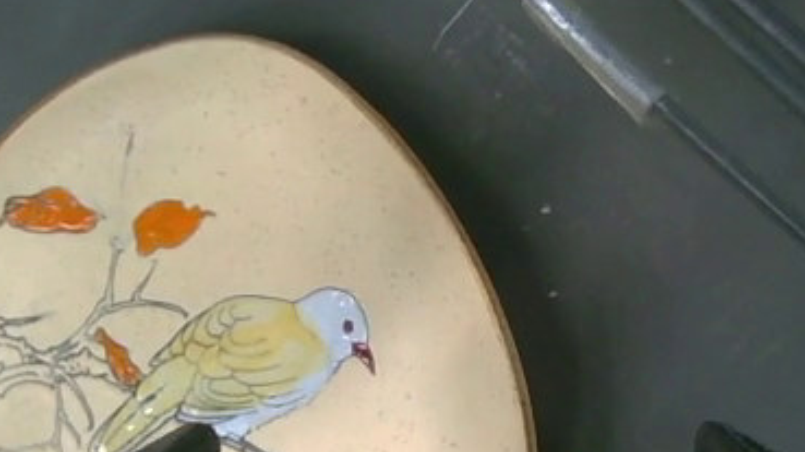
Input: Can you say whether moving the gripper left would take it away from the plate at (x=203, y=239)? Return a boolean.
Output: False
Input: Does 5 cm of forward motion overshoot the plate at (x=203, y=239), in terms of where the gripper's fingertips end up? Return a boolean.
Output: False
